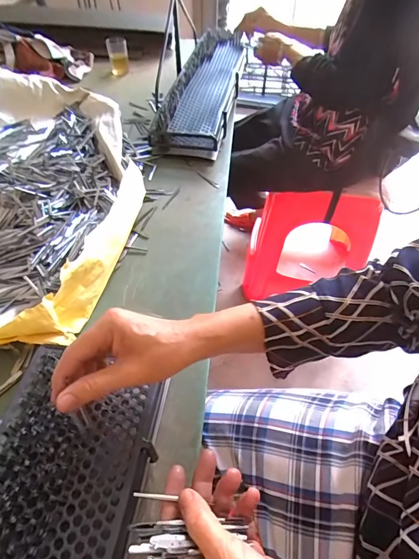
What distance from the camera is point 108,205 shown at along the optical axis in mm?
643

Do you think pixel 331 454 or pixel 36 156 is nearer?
pixel 331 454

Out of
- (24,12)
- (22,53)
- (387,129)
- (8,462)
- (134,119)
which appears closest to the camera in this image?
(8,462)

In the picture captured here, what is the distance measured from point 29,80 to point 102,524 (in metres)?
0.985

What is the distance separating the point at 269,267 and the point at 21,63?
1011 millimetres

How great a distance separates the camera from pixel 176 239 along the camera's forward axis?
0.614 metres

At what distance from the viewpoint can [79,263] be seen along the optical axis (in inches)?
19.02

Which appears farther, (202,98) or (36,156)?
(202,98)

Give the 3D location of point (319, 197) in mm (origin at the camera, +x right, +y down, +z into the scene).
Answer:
(292, -218, 923)

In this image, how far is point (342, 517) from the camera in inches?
14.19

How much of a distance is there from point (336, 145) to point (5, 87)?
0.808 m

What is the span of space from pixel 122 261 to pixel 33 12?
1.349 meters

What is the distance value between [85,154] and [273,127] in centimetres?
61.5

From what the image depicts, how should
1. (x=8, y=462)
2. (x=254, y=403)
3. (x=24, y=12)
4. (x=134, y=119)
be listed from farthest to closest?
(x=24, y=12) → (x=134, y=119) → (x=254, y=403) → (x=8, y=462)

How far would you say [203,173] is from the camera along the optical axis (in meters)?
0.747

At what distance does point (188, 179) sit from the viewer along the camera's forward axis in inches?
28.46

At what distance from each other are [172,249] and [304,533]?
1.407 feet

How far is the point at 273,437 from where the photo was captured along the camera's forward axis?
0.430 m

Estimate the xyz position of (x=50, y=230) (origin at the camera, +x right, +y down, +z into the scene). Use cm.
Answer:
(-26.6, -8.2, 58.4)

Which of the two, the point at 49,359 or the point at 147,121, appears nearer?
the point at 49,359

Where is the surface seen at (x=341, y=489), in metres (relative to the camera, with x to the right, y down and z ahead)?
(0.143, 0.228, 0.379)

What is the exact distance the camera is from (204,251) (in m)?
0.594

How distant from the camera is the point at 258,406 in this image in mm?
465
